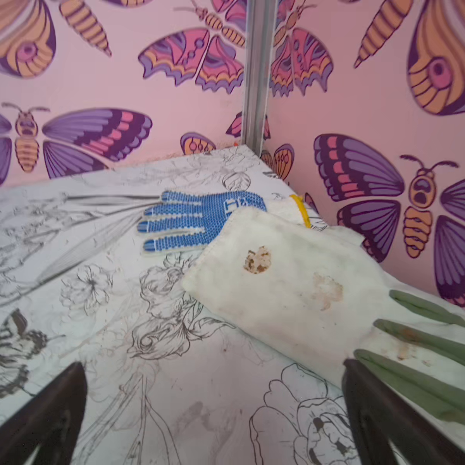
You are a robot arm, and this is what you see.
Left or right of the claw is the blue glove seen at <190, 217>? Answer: left
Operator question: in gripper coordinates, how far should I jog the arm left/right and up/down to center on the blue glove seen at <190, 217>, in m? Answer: 0.033 m left, 0.052 m down
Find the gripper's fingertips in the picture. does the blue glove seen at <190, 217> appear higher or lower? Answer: higher
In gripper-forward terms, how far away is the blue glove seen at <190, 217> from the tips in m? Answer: 0.245 m
